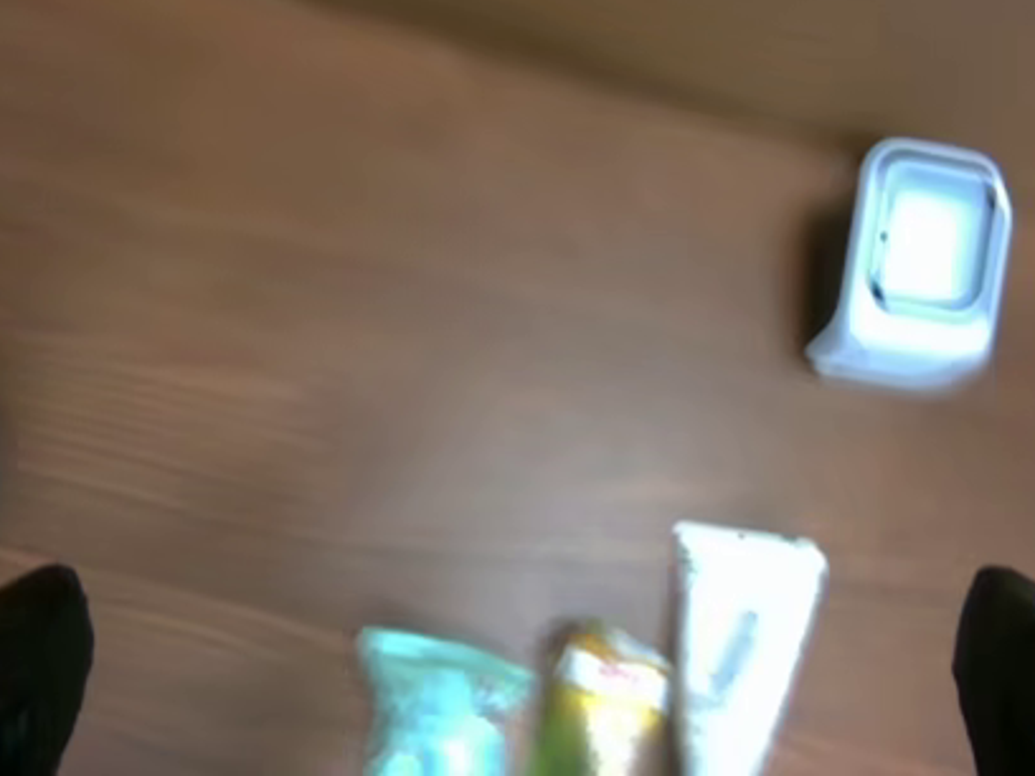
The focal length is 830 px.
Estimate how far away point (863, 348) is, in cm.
47.4
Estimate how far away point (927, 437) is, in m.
0.52
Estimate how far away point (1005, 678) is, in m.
0.08
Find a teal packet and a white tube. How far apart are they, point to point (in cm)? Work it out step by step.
Teal packet: at (450, 688), depth ~ 41.7 cm
White tube: at (749, 571), depth ~ 45.0 cm
Difference in the image plane ~ 16.9 cm
Depth difference = 45.0 - 41.7 = 3.3 cm
Straight-line distance = sqrt(difference in the image plane**2 + depth difference**2) = sqrt(16.9**2 + 3.3**2) = 17.2 cm
